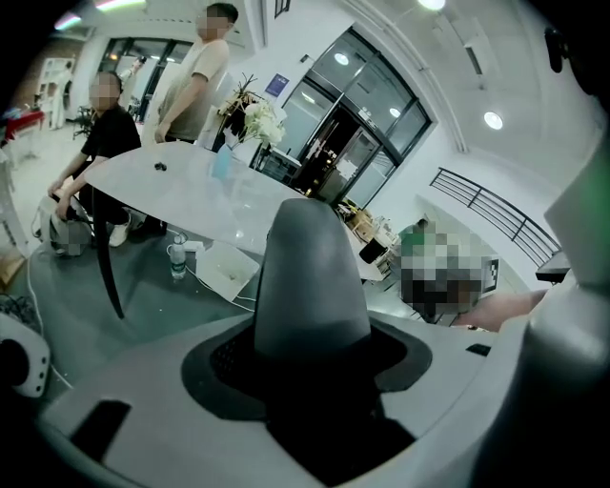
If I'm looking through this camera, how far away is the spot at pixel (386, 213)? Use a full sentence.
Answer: The scene depth at the spot at pixel (386, 213) is 408 centimeters.
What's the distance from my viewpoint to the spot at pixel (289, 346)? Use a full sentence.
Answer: Measured from the camera, the spot at pixel (289, 346) is 7 centimeters away.
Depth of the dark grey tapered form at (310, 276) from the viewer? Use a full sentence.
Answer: The range from the camera to the dark grey tapered form at (310, 276) is 8 centimeters.
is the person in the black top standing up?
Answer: No, the person in the black top is sitting.
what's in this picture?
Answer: A tilted fisheye view of a bright indoor room with people around a white table, and a dark grey tapered part close to the camera.
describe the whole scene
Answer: It's a wide fisheye shot of an indoor space with white walls, ceiling lights and dark-framed glass doors. A white table with flowers at its far end stands in the middle, with one person seated and another standing on the left, and a pixelated area on the right. A dark grey tapered part on a grey base fills the lower foreground, and a clear bottle stands near an open white box just beyond it.
